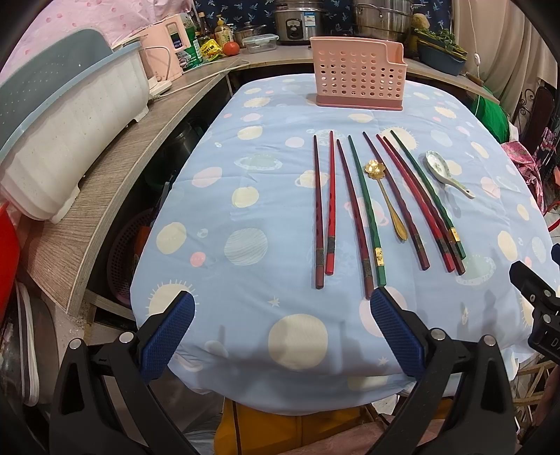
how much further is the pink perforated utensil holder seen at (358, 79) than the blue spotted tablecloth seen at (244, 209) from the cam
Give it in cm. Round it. Just about 6 cm.
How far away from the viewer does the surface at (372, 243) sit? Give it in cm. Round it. Maybe 21 cm.
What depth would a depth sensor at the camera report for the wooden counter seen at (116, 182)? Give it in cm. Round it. About 24 cm from the camera.
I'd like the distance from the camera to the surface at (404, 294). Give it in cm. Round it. 17 cm, roughly.
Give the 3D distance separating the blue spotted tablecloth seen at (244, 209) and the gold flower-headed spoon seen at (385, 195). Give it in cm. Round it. They're about 17 cm apart.
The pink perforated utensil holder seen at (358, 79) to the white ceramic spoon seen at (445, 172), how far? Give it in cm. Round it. 23 cm
